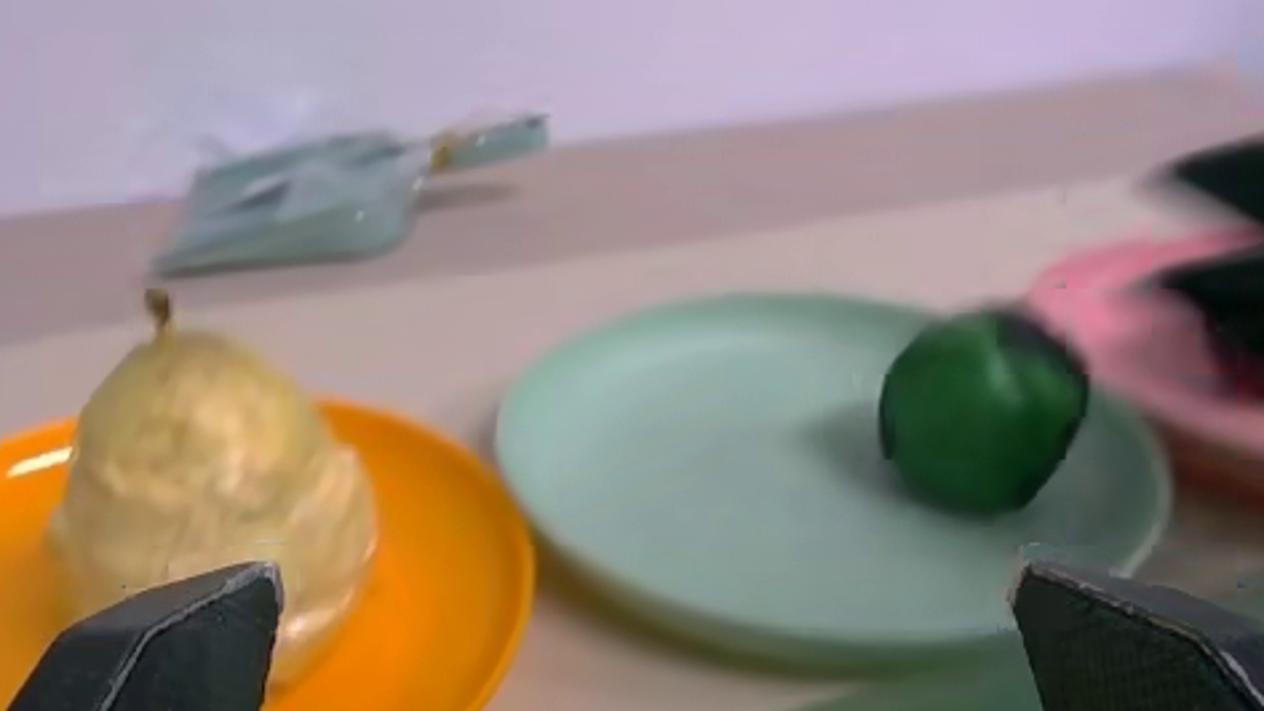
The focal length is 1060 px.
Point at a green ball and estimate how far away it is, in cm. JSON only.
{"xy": [984, 396], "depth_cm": 28.8}
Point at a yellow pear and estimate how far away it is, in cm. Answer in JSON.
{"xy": [207, 463], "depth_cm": 22.5}
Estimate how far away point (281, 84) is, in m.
0.610
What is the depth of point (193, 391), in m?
0.228
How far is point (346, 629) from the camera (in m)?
0.265
